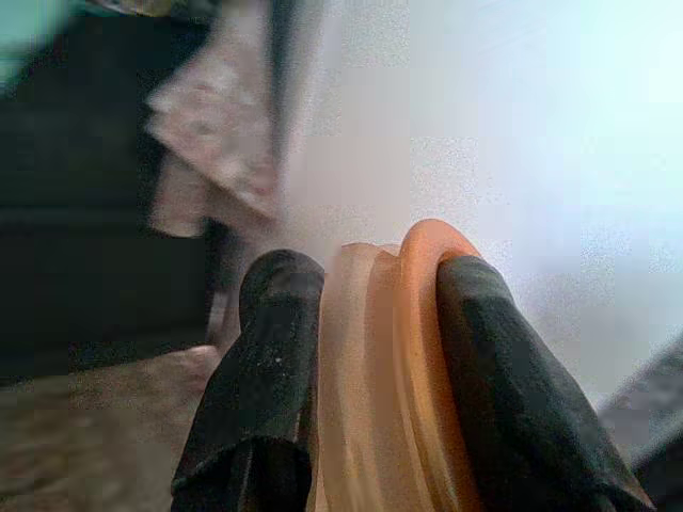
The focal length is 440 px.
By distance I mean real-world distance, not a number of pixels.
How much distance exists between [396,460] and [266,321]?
2.9 centimetres

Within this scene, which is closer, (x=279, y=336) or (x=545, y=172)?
(x=279, y=336)

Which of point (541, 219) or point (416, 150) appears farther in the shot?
point (416, 150)

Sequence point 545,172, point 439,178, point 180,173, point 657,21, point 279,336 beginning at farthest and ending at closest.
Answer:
point 180,173, point 439,178, point 545,172, point 657,21, point 279,336

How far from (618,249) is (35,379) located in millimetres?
1120

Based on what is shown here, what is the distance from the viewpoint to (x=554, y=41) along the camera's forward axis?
1.343 feet

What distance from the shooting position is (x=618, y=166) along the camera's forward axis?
1.230ft

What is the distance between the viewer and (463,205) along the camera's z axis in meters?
0.51

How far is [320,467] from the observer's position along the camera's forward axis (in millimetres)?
66

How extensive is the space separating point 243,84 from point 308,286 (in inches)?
28.06

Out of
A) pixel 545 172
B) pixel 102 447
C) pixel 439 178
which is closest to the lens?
pixel 545 172

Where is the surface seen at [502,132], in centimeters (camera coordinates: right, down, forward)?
(16.3, -13.4, 45.9)

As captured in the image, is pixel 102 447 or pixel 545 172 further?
pixel 102 447

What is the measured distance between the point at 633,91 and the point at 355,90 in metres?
0.39

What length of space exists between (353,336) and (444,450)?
24 mm

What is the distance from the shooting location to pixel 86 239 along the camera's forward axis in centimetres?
82.1

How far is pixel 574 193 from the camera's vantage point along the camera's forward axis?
40.5 centimetres

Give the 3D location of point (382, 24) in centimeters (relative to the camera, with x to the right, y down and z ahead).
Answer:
(4.7, -32.4, 59.4)

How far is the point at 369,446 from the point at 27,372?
44.42 inches

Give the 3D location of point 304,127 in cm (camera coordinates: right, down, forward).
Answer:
(-7.8, -23.4, 77.4)

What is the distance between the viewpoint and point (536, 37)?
423 mm

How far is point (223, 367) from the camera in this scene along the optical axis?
0.07m

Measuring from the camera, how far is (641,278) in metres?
0.37
